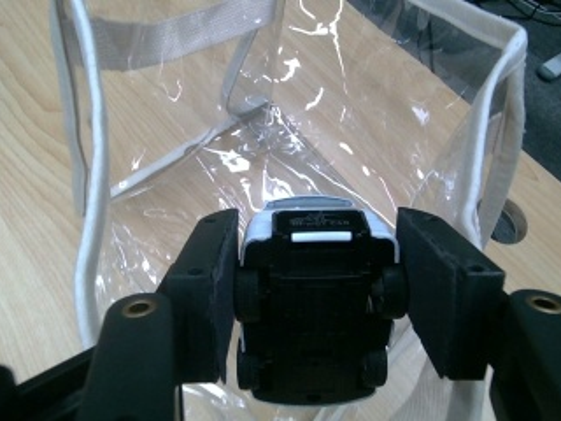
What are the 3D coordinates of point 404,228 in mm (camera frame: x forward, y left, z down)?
(95, -31, 5)

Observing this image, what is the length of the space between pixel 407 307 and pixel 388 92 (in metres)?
0.339

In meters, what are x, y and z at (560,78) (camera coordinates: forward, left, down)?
(1.316, -0.983, -0.465)

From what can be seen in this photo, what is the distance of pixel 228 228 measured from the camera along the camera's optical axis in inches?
3.62

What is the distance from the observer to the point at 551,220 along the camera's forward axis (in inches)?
13.57

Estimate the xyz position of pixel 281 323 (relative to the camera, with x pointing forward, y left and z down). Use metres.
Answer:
(0.092, 0.000, 0.027)

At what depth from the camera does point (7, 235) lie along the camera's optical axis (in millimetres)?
293

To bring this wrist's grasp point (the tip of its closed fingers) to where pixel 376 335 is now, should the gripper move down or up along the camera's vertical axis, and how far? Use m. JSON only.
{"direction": "down", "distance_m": 0.025}

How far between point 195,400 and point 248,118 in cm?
23.5

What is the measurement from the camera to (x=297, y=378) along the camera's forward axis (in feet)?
0.313

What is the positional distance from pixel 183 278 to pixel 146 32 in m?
0.197

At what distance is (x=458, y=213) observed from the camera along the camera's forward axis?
110 millimetres

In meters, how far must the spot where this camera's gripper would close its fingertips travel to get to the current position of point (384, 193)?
0.240

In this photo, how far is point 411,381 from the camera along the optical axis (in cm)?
27.5

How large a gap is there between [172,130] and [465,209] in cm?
28.8

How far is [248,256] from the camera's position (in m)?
0.094

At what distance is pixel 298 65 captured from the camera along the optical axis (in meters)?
0.389

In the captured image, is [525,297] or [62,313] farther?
[62,313]

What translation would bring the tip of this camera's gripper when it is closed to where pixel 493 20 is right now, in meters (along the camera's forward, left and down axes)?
(0.043, -0.078, -0.085)

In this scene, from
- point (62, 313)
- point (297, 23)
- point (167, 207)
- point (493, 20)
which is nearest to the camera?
point (493, 20)

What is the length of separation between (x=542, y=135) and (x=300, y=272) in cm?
141.0

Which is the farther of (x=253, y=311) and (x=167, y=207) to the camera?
(x=167, y=207)

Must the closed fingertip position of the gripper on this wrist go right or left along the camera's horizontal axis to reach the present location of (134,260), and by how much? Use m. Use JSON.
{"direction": "left", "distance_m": 0.122}

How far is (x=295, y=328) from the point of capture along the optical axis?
0.303 feet

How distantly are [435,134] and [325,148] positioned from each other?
115 mm

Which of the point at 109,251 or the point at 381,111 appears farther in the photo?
the point at 381,111

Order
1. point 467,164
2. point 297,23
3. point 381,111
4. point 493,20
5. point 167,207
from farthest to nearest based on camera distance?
point 297,23 → point 381,111 → point 167,207 → point 493,20 → point 467,164
